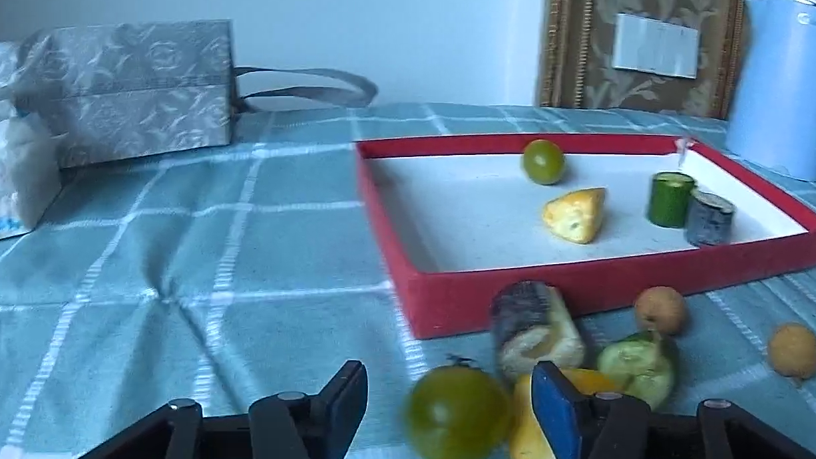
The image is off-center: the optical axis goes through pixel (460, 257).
### Find the blue kettle in the camera frame (x forward, y left, z up) and report its coordinates in cm.
(49.1, -40.8, 15.4)

